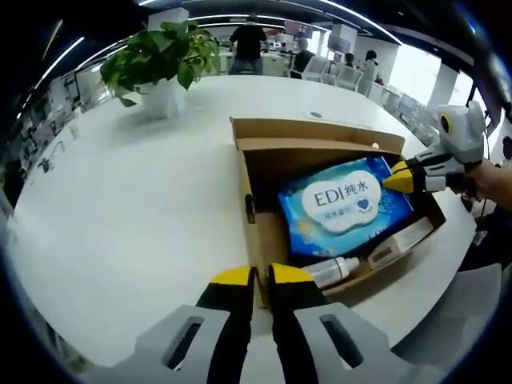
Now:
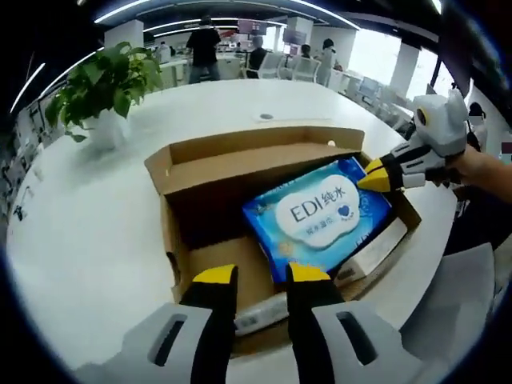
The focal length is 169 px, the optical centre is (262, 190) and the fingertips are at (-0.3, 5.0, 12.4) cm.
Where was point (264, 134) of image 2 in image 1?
[317, 127]
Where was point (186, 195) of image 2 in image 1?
[255, 158]
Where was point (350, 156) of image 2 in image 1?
[379, 155]
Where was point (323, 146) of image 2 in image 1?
[367, 146]
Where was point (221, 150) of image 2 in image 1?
[278, 133]
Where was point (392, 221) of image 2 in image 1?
[414, 222]
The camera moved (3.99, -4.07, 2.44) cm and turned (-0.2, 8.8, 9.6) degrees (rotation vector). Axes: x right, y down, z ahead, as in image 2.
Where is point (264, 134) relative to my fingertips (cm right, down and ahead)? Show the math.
Match in image 1: (317, 127)
Lens distortion: too large to triangulate
Depth by eye ≈ 32.9 cm
Right of the camera ≈ 0.4 cm
Down from the camera ≈ -11.3 cm
From the fingertips = (right, down, depth) - fingertips = (0.4, -11.3, 32.9) - (-0.3, 5.0, 12.4) = (0.7, -16.3, 20.5) cm
Is that point where the fingertips would close? no
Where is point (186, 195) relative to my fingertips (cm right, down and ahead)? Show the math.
Match in image 1: (255, 158)
Lens distortion: too large to triangulate
Depth by eye ≈ 16.1 cm
Right of the camera ≈ -7.7 cm
Down from the camera ≈ 0.5 cm
From the fingertips = (right, down, depth) - fingertips = (-7.7, 0.5, 16.1) - (-0.3, 5.0, 12.4) = (-7.4, -4.5, 3.7) cm
Is that point where the fingertips would close? no
